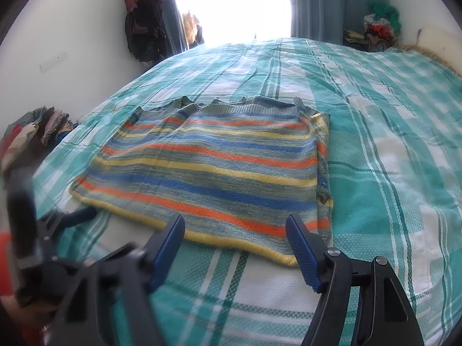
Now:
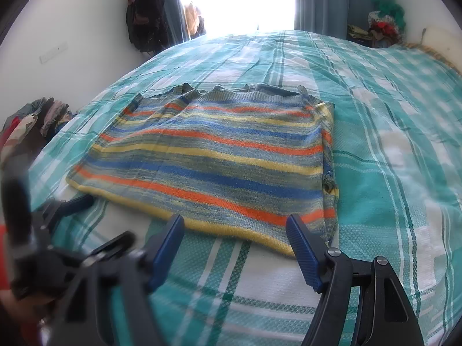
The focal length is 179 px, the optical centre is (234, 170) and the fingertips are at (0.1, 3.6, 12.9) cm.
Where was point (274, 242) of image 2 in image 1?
[270, 252]
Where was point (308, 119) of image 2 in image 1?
[304, 131]
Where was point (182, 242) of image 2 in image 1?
[183, 250]
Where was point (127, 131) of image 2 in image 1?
[128, 144]
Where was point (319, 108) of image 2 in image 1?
[314, 120]
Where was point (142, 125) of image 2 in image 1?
[143, 139]
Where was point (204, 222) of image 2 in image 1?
[204, 235]
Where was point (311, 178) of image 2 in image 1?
[306, 189]
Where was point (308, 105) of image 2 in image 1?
[304, 116]
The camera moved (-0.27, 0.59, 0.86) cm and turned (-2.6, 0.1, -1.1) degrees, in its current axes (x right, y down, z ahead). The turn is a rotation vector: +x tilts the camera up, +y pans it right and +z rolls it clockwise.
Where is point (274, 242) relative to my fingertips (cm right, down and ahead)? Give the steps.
Match in image 1: (270, 252)
Lens distortion: small
Corrected for the turn = (270, 252) rotated by (2.6, -0.1, 1.1) degrees = (268, 243)
Shift in x = 268 − 274 = -6 px, too small to triangulate
Depth ≈ 12.5 cm
Right of the camera ≈ 3.0 cm
Down from the camera ≈ 5.5 cm
Offset = (right, down, depth) − fingertips = (3.0, 5.5, 12.5) − (0.1, 3.6, 12.9) = (2.9, 1.9, -0.4) cm
Between the fingers? maybe
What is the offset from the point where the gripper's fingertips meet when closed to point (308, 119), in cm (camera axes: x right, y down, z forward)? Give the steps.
Match in image 1: (304, 131)
Lens distortion: small
Corrected for the turn = (304, 131) rotated by (2.6, -0.1, 1.1) degrees = (305, 124)
Shift in y = 124 − 119 = 5 px, too small to triangulate
Depth ≈ 22.2 cm
Right of the camera ≈ 10.2 cm
Down from the camera ≈ -6.9 cm
Offset = (right, down, depth) − fingertips = (10.2, -6.9, 22.2) − (0.1, 3.6, 12.9) = (10.1, -10.5, 9.3) cm
Between the fingers? no
